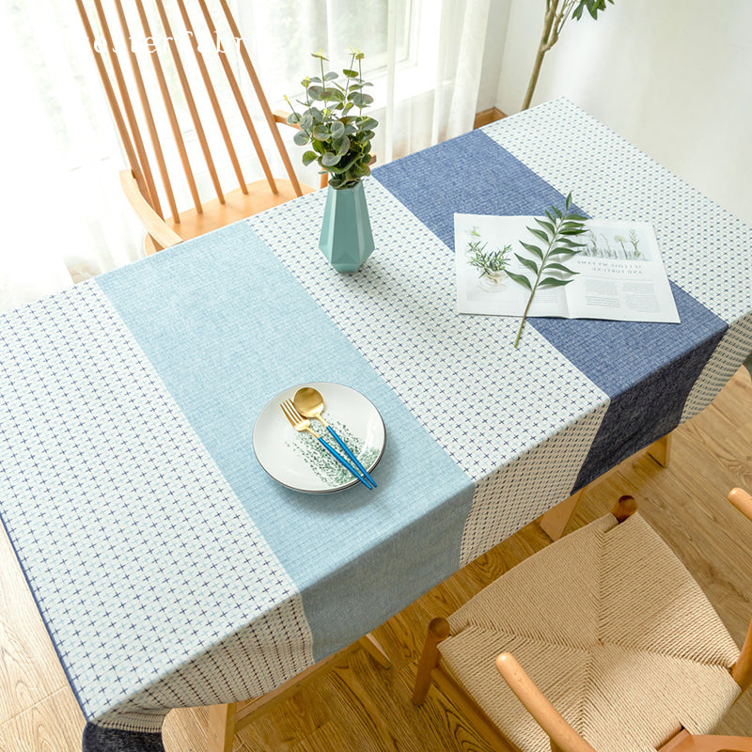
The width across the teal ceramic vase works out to 0.08 m.
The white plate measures 0.20 m across.
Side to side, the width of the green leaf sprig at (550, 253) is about 0.11 m.
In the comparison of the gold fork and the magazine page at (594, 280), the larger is the magazine page.
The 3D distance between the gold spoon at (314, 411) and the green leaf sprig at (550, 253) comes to 0.55 m.
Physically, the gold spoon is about 0.19 m in length.
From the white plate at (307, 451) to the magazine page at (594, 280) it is 0.62 m.
